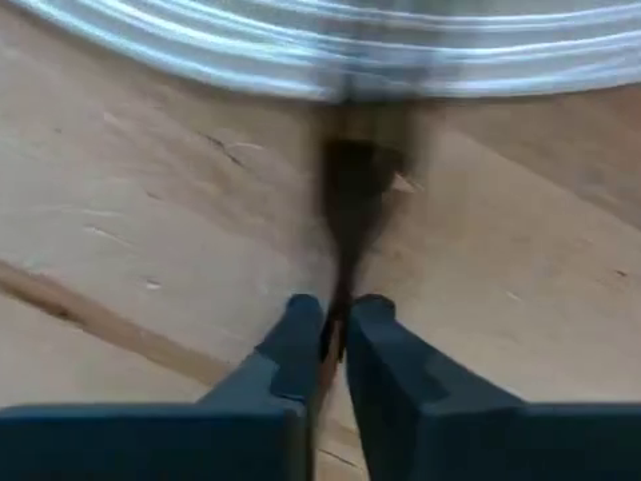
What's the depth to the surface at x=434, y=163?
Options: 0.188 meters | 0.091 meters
0.091 meters
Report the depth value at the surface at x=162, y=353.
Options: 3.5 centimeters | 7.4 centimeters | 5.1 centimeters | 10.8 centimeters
10.8 centimeters
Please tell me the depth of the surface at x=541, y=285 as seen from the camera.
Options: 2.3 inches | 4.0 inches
4.0 inches
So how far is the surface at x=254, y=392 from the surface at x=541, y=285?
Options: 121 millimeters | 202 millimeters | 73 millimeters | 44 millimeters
73 millimeters
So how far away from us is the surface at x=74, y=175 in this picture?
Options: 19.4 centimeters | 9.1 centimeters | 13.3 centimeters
9.1 centimeters
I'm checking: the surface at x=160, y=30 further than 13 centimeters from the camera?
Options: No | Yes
No
